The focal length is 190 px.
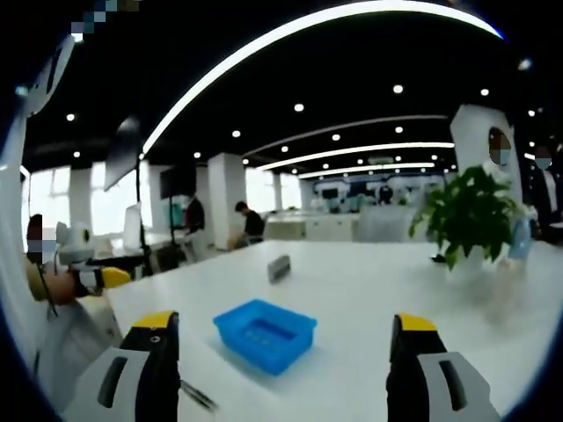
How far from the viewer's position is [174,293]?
1.760 ft

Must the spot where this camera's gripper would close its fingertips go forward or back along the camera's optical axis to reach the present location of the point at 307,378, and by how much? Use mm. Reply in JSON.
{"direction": "forward", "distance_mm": 89}

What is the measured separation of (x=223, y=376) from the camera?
217 mm

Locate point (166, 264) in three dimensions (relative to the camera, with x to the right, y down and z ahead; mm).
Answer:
(-1733, 584, 2320)

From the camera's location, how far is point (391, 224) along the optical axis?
1475 millimetres

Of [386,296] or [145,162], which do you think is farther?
[145,162]

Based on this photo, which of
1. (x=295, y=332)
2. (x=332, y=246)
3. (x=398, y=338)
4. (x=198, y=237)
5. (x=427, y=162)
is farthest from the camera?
(x=427, y=162)

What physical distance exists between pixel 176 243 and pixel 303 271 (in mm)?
1890

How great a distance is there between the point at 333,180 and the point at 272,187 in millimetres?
1934

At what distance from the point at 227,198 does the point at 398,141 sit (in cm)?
443.1

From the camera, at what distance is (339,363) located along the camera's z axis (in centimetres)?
23.7

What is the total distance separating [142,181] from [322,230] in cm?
395.6

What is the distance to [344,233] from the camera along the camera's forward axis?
8.574 ft

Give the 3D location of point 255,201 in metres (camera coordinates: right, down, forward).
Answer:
(-0.855, -0.682, 5.503)

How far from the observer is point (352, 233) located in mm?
2581

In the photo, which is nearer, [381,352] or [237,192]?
[381,352]

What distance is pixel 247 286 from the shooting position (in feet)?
1.991

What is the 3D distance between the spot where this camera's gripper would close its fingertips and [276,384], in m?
0.198

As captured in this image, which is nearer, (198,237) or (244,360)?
(244,360)

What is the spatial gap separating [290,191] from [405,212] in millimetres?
4468

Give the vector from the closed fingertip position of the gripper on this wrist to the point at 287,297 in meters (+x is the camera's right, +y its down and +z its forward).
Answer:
(0.005, 0.147, 0.381)

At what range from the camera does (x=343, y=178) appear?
5.231 meters

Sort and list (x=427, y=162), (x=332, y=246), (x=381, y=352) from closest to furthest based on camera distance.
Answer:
(x=381, y=352)
(x=332, y=246)
(x=427, y=162)

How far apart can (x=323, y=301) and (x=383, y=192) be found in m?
5.088

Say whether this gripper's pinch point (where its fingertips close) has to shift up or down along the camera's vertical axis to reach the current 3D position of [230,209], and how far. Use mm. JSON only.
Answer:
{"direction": "up", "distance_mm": 392}

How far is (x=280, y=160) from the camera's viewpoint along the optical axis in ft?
17.111

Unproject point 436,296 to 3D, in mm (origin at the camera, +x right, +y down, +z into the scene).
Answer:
(409, 194, 347)
